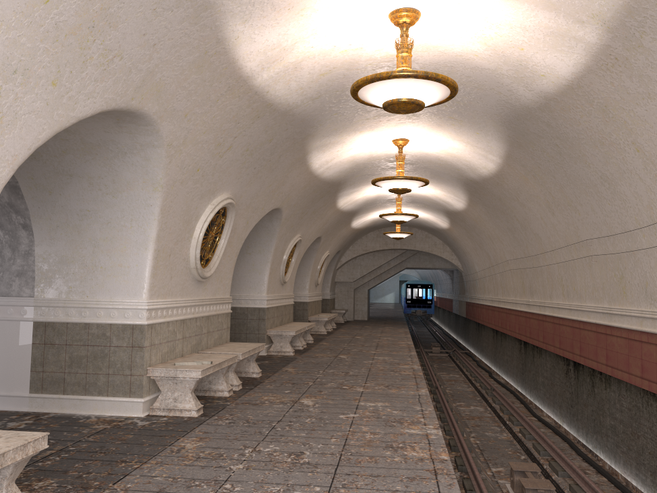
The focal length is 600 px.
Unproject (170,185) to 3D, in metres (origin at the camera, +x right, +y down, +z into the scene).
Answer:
(-1.67, -0.64, 6.32)

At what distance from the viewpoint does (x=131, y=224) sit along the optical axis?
6407 mm

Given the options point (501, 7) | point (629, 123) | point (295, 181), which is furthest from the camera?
point (295, 181)

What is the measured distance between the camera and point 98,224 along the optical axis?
645 cm

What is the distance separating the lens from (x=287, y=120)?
7.71 meters

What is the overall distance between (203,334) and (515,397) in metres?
8.43

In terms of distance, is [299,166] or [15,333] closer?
[15,333]

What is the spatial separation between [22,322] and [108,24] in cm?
397

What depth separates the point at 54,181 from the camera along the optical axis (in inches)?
246

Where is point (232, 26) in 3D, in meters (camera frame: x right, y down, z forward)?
(-0.80, -1.84, 5.00)

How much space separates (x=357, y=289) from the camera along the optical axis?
27.2 m

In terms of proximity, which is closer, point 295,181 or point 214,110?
point 214,110

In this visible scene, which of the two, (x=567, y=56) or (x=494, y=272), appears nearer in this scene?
(x=567, y=56)

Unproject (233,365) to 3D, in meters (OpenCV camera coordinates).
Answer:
(-1.29, 1.62, 8.11)

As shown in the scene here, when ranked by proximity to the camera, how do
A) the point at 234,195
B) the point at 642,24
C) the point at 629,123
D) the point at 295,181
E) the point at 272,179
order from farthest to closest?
1. the point at 295,181
2. the point at 272,179
3. the point at 234,195
4. the point at 629,123
5. the point at 642,24

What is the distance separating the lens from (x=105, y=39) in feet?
13.3

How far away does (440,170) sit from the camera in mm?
12449

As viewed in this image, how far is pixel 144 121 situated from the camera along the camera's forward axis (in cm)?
529

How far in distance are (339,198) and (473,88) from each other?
7311 millimetres

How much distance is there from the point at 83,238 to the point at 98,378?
152cm

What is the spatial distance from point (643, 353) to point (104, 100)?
21.1ft

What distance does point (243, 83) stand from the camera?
603 centimetres

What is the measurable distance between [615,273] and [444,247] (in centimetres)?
1663
